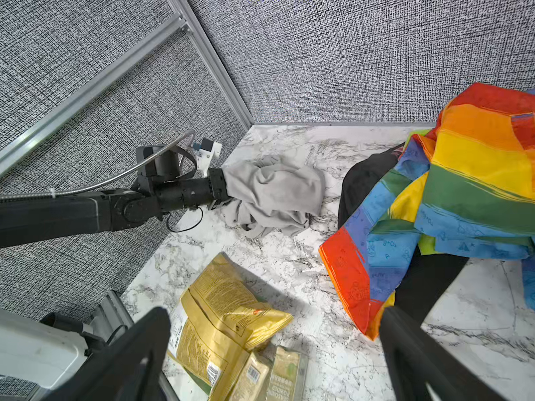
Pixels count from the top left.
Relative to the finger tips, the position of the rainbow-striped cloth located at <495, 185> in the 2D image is higher.
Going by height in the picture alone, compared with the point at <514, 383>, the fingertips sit higher.
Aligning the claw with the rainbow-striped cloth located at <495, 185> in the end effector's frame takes 11.2in to the right and 1.3in down.
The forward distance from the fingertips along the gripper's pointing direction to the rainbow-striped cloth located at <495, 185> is 7.7in.
